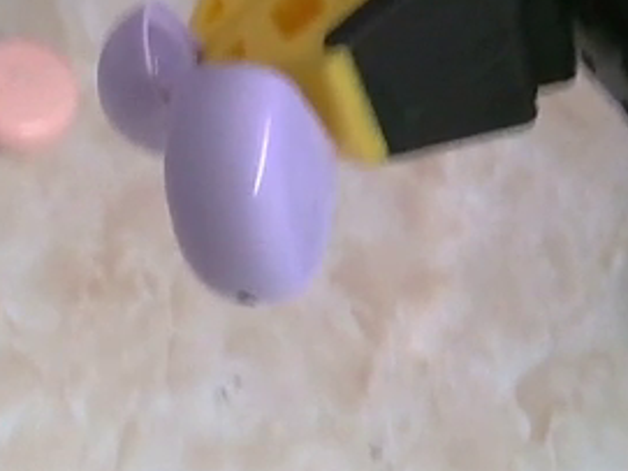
### What's the range from the camera to the point at [256, 402] in cm? Digits only.
37.9

### What's the range from the camera to the point at [151, 307] in cm? Digits only.
37.2

### What's the range from the camera to the point at [112, 140] in cm? Digits only.
39.0

### What's the range from the camera to the point at [117, 203] in cm? Digits only.
38.1

### What's the range from the camera to the point at [510, 444] in cm? Digits only.
43.5

### What's the range from the camera to the point at [156, 416] in cm? Digits only.
35.6

